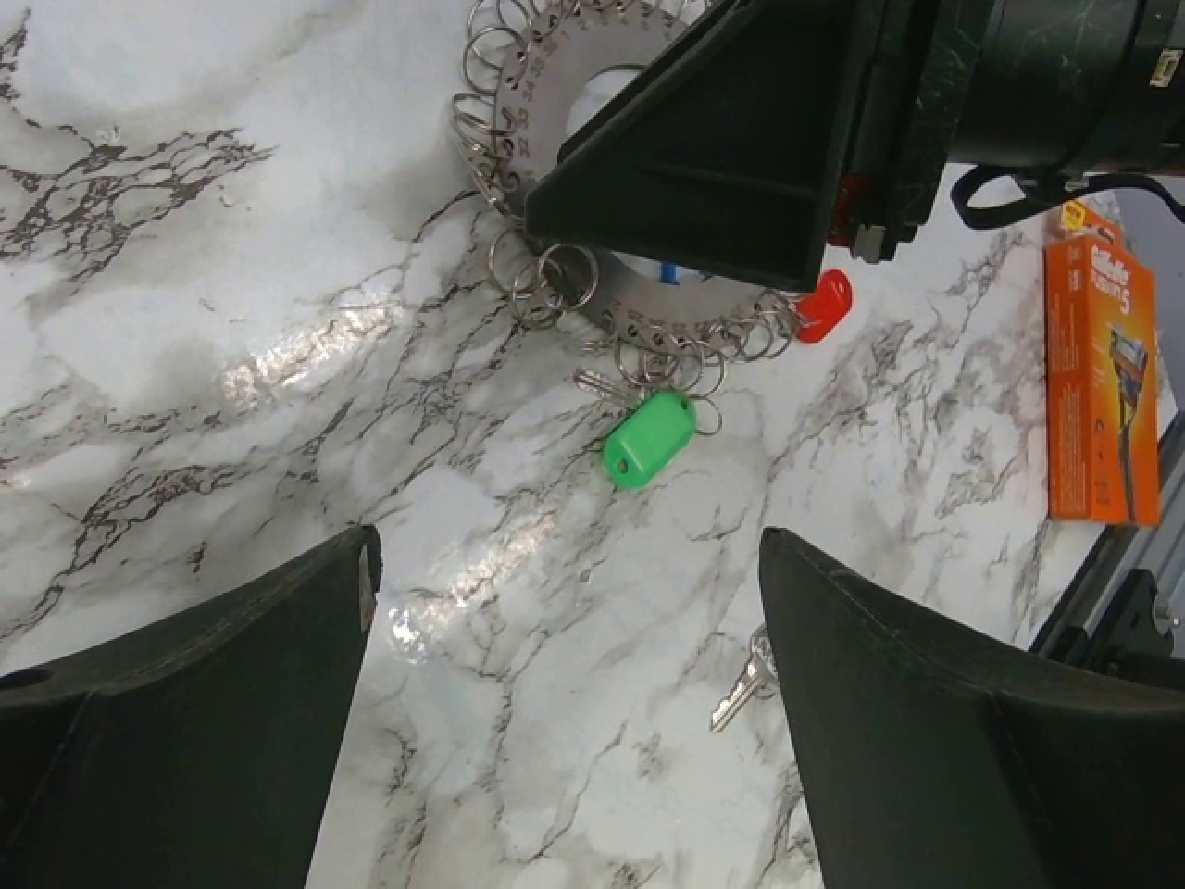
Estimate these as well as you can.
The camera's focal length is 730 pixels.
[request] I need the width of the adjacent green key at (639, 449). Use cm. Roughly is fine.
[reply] 2 centimeters
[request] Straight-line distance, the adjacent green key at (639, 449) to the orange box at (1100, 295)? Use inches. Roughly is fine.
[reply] 15 inches
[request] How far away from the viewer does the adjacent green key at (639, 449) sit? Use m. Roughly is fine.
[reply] 0.26 meters
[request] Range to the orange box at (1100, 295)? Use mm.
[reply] 456 millimeters
